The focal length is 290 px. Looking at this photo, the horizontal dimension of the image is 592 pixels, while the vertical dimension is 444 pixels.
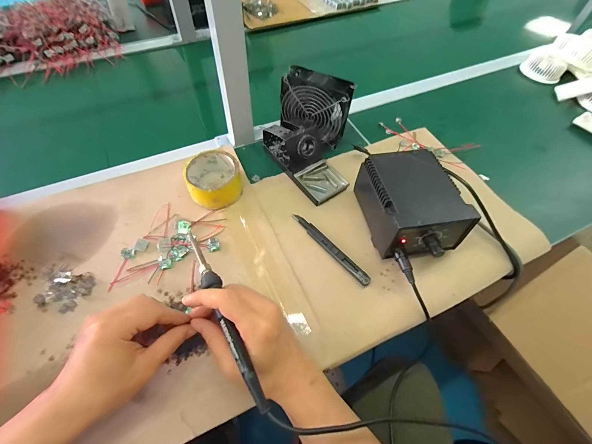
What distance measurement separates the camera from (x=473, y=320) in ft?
3.192

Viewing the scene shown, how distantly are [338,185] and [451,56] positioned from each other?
100.4cm

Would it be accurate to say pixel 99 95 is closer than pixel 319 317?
No

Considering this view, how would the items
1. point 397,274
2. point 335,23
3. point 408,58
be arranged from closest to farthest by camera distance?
1. point 397,274
2. point 335,23
3. point 408,58

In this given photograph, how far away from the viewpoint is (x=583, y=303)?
0.563 meters

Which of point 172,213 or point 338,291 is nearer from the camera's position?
point 338,291

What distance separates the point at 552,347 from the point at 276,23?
3.383ft

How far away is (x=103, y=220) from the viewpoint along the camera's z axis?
17.71 inches

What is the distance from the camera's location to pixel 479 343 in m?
0.952

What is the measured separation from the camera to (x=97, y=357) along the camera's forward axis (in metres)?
0.259

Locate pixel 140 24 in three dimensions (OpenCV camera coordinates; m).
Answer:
(-0.466, -0.591, 0.842)

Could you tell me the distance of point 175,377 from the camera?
344mm

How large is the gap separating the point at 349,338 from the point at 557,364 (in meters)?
0.478

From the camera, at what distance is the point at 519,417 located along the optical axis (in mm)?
825

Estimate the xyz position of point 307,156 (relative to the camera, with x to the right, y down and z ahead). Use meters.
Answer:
(0.018, -0.112, 0.496)

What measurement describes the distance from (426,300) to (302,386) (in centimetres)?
21.1

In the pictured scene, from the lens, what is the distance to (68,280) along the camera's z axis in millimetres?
396

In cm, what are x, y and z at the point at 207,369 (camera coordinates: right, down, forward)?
(-10.4, 17.3, 34.9)

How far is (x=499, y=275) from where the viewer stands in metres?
0.439

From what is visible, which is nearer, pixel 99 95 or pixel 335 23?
pixel 99 95

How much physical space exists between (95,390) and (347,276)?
0.305 m

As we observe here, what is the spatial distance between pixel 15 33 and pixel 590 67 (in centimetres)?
139.9

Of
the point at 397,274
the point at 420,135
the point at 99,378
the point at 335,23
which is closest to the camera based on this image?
the point at 99,378
